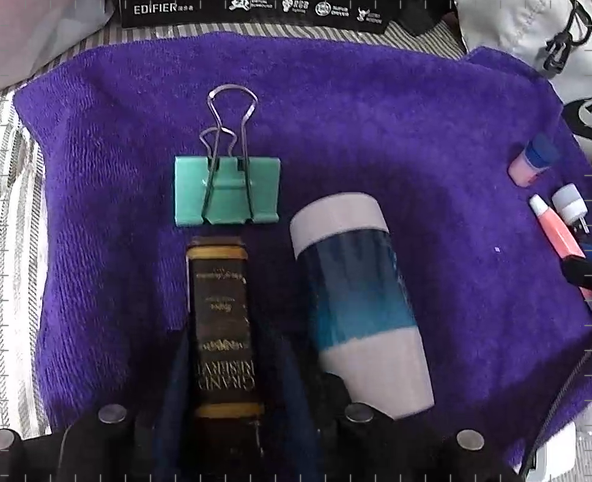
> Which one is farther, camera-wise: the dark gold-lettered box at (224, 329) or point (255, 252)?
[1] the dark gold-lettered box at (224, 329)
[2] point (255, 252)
[2]
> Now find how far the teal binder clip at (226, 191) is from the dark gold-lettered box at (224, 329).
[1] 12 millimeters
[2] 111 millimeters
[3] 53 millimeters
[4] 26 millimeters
[3]
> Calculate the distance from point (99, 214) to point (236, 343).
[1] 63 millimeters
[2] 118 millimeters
[1]
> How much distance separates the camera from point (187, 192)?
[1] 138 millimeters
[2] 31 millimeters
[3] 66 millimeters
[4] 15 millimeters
[1]
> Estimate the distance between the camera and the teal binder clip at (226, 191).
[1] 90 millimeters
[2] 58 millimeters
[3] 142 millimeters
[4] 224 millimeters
[3]
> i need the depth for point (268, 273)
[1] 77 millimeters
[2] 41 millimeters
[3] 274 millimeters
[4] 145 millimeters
[4]
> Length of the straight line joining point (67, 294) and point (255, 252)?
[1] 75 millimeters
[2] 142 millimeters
[1]
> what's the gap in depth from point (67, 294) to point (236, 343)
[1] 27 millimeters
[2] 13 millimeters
[1]
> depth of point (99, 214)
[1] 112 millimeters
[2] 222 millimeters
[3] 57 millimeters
[1]
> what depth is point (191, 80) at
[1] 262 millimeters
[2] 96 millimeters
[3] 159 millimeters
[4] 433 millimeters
[3]
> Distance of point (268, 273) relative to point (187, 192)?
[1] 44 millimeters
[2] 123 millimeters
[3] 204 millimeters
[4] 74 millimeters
[1]
